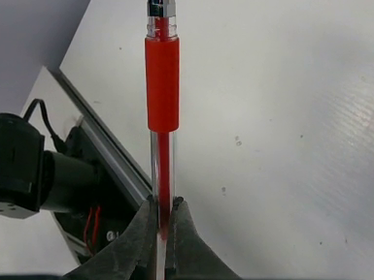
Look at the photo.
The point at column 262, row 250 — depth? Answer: About 26.3 centimeters
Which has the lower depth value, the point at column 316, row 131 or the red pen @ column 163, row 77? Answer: The red pen @ column 163, row 77
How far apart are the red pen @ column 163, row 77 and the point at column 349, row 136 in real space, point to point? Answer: About 16.2 centimeters
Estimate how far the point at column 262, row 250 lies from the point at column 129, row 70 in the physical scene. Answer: About 27.2 centimeters
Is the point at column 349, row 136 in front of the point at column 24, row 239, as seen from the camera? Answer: Yes
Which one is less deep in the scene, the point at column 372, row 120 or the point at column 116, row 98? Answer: The point at column 372, row 120
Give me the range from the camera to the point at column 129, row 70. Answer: About 44.9 centimeters
